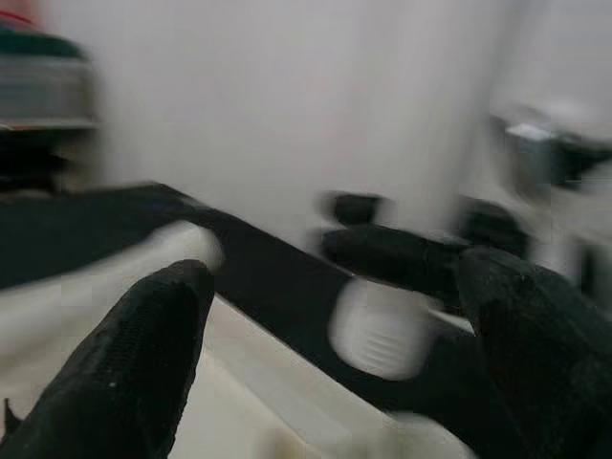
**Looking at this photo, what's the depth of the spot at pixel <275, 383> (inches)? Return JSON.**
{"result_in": 12.2}

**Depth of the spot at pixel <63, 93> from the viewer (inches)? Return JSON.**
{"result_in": 37.6}

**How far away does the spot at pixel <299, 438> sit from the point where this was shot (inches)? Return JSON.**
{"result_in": 9.8}

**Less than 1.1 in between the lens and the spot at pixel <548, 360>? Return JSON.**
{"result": false}

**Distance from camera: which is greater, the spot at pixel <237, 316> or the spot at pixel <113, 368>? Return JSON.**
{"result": "spot at pixel <237, 316>"}

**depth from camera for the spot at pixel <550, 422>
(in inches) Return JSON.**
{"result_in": 2.5}

